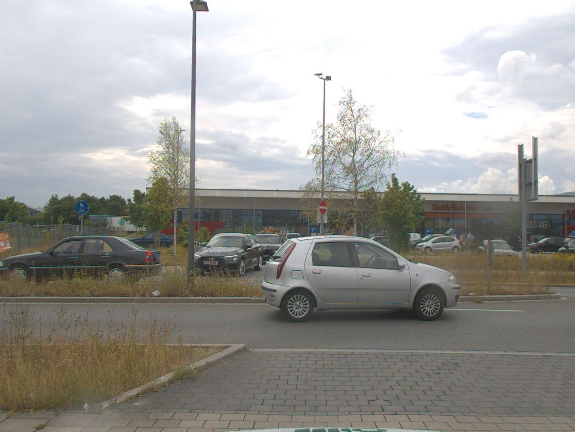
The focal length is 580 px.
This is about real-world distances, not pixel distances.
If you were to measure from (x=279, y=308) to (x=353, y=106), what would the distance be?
19451 millimetres

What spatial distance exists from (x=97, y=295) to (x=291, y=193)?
55.8m

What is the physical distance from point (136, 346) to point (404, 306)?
510 centimetres

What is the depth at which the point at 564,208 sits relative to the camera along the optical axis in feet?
245

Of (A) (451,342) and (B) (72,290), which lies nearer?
(A) (451,342)

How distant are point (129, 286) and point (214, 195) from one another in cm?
5431

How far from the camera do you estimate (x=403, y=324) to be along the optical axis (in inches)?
391

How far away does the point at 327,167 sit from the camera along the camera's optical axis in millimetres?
27708

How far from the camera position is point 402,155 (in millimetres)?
27668

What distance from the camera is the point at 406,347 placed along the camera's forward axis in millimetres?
8324

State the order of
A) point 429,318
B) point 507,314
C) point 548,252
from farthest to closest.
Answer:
1. point 548,252
2. point 507,314
3. point 429,318

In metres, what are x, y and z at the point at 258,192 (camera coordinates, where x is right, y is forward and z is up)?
(-3.44, 68.33, 2.66)

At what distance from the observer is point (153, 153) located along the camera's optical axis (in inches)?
1117

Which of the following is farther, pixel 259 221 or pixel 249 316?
pixel 259 221

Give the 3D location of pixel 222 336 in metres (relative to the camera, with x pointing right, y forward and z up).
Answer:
(-1.01, 9.18, -1.79)

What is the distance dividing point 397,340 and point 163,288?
622cm

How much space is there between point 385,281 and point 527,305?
13.8ft

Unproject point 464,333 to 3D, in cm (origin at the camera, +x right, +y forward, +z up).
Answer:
(289, 935, -182)

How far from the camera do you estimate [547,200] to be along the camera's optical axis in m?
70.1

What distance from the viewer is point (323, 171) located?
27.9 meters

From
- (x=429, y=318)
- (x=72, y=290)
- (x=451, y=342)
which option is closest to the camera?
(x=451, y=342)

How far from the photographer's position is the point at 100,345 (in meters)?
7.40

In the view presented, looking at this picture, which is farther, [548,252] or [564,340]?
[548,252]
